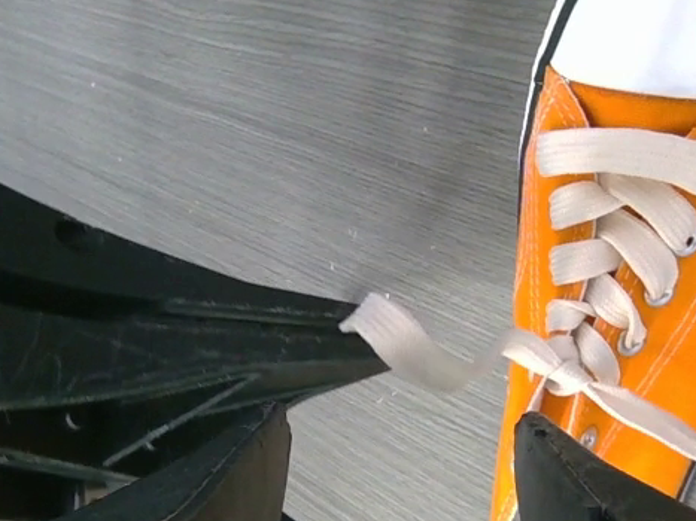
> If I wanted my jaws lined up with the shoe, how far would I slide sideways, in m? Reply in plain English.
0.074 m to the right.
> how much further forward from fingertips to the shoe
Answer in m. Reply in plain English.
0.073 m.
